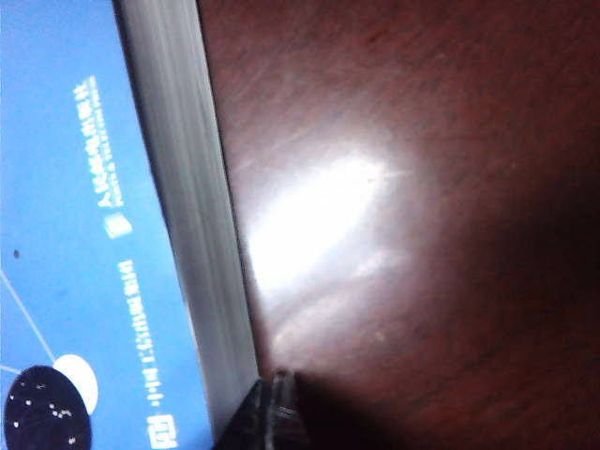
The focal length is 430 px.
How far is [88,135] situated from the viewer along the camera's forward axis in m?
0.097

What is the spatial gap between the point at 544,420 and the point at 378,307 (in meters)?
0.041

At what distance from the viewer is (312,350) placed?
106 mm

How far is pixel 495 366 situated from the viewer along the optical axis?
0.092 metres

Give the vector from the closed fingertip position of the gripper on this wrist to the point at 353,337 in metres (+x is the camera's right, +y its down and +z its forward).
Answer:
(0.021, -0.010, 0.006)

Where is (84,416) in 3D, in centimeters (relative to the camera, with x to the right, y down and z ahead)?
(-5.4, 4.8, 10.5)

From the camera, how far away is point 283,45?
0.338 ft

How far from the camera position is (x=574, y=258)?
86 millimetres

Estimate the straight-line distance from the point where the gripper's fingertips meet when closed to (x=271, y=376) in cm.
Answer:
1.4

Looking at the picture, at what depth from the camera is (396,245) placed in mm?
97

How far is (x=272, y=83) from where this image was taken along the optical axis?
0.105 metres

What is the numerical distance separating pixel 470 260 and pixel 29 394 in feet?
0.376

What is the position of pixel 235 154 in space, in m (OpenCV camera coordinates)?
(-0.018, -0.018, 0.110)

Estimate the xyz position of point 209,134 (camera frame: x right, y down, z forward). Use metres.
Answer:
(-0.024, -0.022, 0.107)

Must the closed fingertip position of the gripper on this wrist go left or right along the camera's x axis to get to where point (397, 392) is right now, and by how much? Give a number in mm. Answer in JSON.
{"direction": "right", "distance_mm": 30}

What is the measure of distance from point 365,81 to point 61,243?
0.081 metres

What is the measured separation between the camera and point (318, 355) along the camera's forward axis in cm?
10.5

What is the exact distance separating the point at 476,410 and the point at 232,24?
0.107 metres

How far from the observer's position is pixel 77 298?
10.3 cm

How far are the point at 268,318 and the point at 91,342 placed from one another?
0.139 ft

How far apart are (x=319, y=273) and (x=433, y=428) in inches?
1.71
